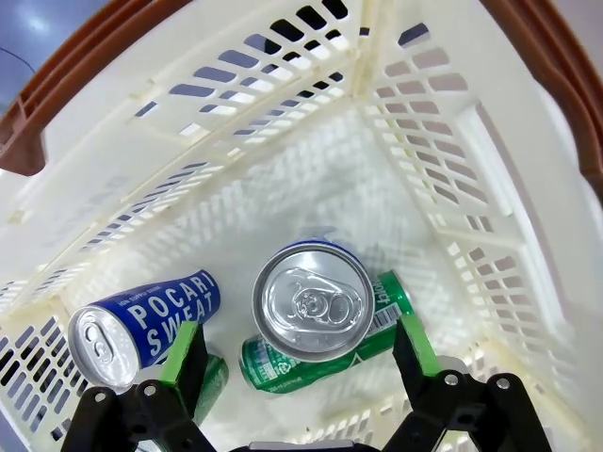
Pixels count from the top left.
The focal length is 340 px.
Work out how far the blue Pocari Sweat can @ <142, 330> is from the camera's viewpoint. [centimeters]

16.2 cm.

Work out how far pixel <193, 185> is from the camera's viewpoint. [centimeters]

26.3 cm.

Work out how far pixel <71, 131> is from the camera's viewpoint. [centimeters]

9.1 cm.

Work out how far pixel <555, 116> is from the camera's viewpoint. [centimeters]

6.5 cm.

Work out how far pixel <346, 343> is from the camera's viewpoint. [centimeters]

17.0 cm.

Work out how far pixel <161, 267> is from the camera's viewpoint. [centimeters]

28.2 cm.

